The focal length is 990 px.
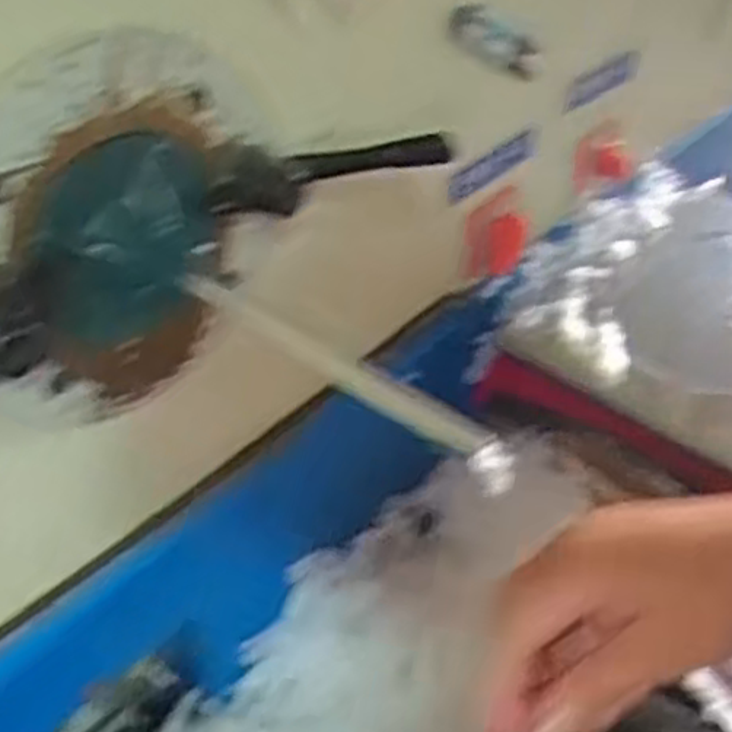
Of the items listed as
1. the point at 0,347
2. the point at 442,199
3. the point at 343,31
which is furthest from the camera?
the point at 442,199

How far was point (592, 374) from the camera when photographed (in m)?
0.706

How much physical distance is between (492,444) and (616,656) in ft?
0.302

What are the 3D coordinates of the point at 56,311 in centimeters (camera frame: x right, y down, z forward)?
(-15.0, -2.7, 50.0)

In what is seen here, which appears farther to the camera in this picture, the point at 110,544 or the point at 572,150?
the point at 572,150

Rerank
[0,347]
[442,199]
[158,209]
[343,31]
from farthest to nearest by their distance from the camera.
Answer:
[442,199], [343,31], [158,209], [0,347]

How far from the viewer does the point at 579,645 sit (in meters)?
0.363

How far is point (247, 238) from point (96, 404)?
0.121m

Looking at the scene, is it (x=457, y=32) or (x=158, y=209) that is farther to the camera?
(x=457, y=32)

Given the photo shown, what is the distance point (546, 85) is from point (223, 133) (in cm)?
32.0

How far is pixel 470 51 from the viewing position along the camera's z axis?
0.655 metres

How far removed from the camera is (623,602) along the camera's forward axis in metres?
0.356

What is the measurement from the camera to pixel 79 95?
43.6cm

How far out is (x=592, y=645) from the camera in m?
0.363

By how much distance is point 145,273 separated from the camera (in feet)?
1.559

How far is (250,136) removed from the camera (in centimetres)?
52.7

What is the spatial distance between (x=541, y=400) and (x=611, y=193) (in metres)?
0.217

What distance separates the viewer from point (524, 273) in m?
0.781

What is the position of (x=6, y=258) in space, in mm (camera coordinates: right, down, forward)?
(-155, -47, 446)

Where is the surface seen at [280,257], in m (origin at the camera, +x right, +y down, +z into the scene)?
(-0.051, -0.066, 0.605)

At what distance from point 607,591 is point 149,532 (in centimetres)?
34.6

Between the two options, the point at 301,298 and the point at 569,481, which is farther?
the point at 569,481
